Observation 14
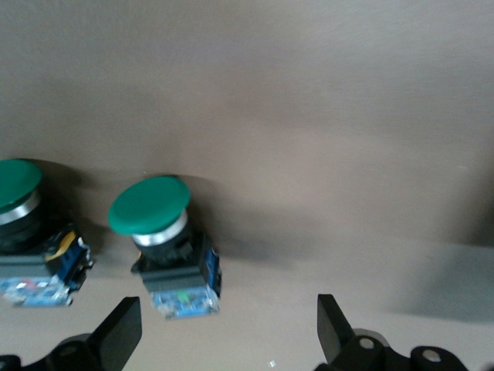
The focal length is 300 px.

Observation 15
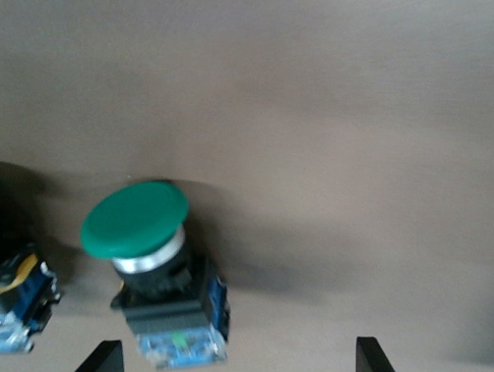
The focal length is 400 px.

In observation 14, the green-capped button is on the left.
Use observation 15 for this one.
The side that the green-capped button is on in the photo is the left.
